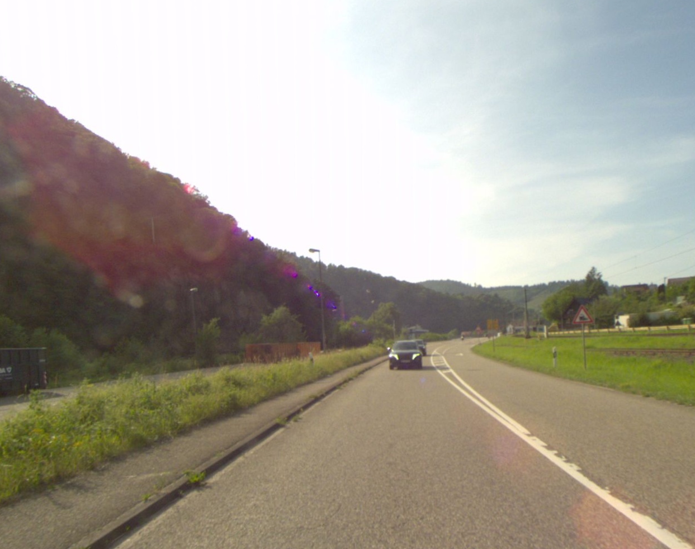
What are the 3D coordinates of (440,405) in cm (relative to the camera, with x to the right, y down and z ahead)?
(250, 345, 1294)

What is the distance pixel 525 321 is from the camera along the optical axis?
75.8 m

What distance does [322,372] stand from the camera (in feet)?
73.6

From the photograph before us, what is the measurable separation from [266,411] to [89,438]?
538cm

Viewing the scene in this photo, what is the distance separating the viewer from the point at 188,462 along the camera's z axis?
6.99m

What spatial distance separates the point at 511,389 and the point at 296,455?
35.5 feet

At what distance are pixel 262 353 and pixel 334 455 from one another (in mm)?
51999

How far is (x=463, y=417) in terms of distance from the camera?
10.6 m

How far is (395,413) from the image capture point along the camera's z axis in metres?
11.6

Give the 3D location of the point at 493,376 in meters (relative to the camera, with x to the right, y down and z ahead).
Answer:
(6.67, 4.58, 21.94)

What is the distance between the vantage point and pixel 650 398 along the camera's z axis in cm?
1187

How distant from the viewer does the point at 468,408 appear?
12.0m

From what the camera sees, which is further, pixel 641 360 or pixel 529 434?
pixel 641 360

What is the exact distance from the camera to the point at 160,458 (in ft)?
23.9

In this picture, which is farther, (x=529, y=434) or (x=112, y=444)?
(x=529, y=434)

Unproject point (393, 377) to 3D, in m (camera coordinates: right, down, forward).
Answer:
(2.23, 4.73, 22.71)

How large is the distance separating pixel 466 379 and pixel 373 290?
150 feet

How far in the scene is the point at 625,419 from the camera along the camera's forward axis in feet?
31.3

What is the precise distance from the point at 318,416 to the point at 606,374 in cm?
1206

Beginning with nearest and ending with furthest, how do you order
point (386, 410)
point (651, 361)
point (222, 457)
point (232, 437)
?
1. point (222, 457)
2. point (232, 437)
3. point (386, 410)
4. point (651, 361)

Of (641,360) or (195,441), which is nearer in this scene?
(195,441)

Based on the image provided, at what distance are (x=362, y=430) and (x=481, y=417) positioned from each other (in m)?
2.86

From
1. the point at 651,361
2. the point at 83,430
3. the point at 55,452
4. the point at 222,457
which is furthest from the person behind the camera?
the point at 651,361
